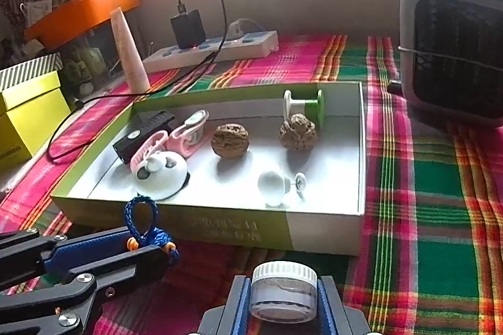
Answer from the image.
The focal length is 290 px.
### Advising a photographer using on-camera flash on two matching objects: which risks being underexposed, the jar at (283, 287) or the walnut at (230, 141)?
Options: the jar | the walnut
the walnut

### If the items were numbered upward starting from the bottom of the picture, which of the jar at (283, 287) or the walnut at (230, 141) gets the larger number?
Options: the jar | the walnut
the walnut

